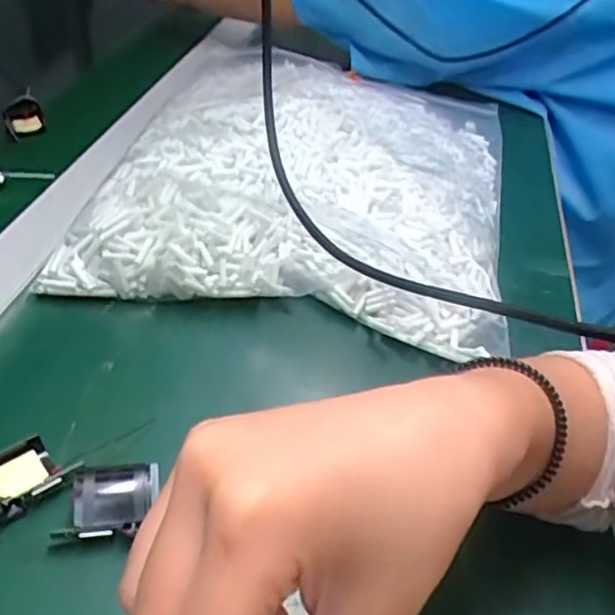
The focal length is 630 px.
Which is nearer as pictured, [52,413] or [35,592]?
[35,592]

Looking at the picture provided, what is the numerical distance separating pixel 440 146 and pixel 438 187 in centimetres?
9.2

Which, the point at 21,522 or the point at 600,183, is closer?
the point at 21,522

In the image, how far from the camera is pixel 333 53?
2.462ft

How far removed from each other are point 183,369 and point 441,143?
34.5 centimetres

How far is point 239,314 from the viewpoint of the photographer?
1.476 ft

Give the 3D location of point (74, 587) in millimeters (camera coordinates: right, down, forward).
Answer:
(-110, 131, 297)

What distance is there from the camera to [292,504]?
13.5cm

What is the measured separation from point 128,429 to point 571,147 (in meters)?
0.644

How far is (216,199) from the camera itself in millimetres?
469

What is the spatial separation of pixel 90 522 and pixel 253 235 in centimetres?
24.0

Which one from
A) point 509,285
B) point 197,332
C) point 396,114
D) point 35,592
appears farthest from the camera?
point 396,114

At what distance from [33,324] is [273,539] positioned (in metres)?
0.336

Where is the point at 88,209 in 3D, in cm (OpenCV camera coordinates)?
(-16.1, -7.2, 46.3)

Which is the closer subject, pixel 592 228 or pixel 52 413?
pixel 52 413

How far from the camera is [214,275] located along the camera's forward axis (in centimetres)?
44.5

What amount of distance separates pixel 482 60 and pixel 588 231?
0.266 m

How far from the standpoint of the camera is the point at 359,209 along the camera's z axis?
0.506 m

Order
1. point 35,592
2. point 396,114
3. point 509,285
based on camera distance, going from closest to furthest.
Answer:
point 35,592
point 509,285
point 396,114

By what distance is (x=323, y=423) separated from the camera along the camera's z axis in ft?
0.528

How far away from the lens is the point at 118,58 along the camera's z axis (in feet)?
3.906

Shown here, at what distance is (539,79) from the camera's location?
2.459ft

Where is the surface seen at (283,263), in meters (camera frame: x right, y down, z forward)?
(-0.017, -0.032, 0.460)
